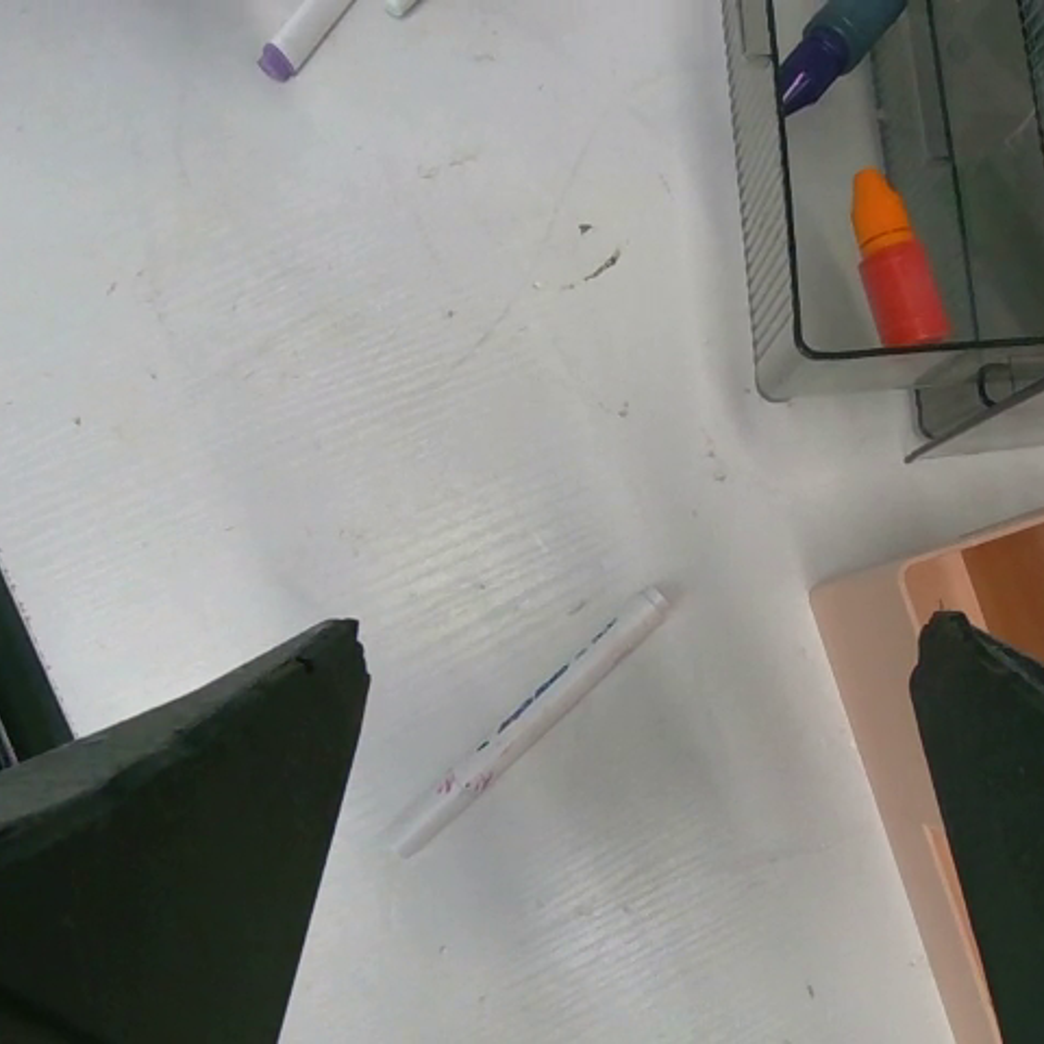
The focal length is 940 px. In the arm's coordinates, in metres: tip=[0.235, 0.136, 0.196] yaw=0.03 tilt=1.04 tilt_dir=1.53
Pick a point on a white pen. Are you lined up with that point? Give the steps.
White pen: at (531, 721)
Going straight down, the gripper lands at: (585, 662)
Error right in the picture ≈ -0.019 m
Error up in the picture ≈ -0.019 m
Picture right, in the arm's axes = (cos(yaw), sin(yaw)) = (cos(0.03), sin(0.03)) = (1.000, 0.030)
Picture up, in the arm's axes = (-sin(yaw), cos(yaw)) = (-0.030, 1.000)
Move = error right × picture right + error up × picture up = -0.019 × (1.000, 0.030) + (-0.019) × (-0.030, 1.000) = (-0.018, -0.020) m
Target = tip + move = (0.235, 0.136) + (-0.018, -0.020) = (0.217, 0.116) m
Length of the move = √((-0.018)² + (-0.020)²) = 0.027 m
Lined up (within 0.02 m)? 0.027 ≥ 0.02, so no
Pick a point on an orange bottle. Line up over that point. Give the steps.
Orange bottle: at (901, 262)
Going straight down, the gripper lands at: (585, 662)
Error right in the picture ≈ 0.091 m
Error up in the picture ≈ 0.118 m
Picture right, in the arm's axes = (cos(yaw), sin(yaw)) = (cos(0.03), sin(0.03)) = (1.000, 0.030)
Picture up, in the arm's axes = (-sin(yaw), cos(yaw)) = (-0.030, 1.000)
Move = error right × picture right + error up × picture up = 0.091 × (1.000, 0.030) + 0.118 × (-0.030, 1.000) = (0.087, 0.121) m
Target = tip + move = (0.235, 0.136) + (0.087, 0.121) = (0.322, 0.257) m
Length of the move = √(0.087² + 0.121²) = 0.149 m
Lined up before moving (within 0.02 m)? 0.149 ≥ 0.02, so no
